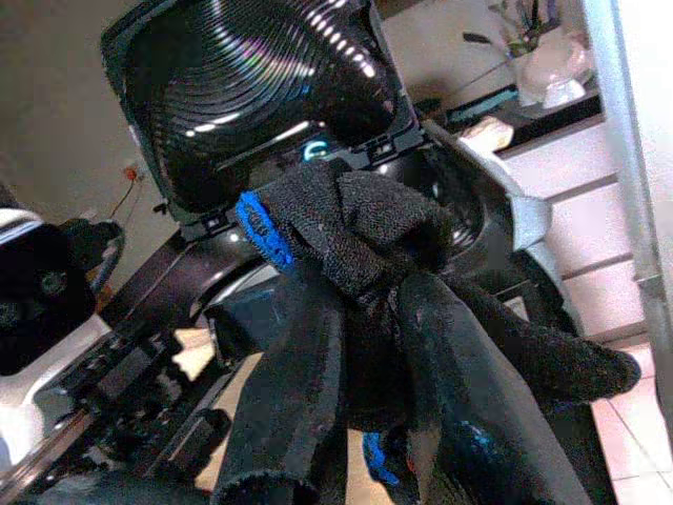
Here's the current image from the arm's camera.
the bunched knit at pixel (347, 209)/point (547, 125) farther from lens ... Point (547, 125).
